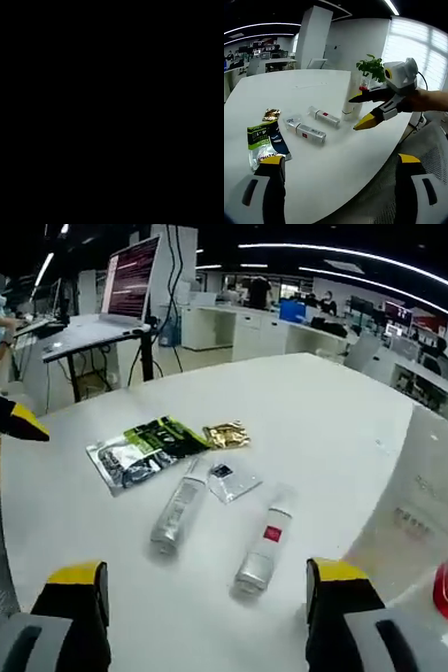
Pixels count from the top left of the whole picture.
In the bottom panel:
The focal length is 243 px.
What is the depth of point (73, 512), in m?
0.254
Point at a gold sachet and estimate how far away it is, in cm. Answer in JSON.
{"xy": [225, 435], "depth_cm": 38.3}
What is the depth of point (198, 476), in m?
0.272
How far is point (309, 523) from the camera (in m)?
0.256
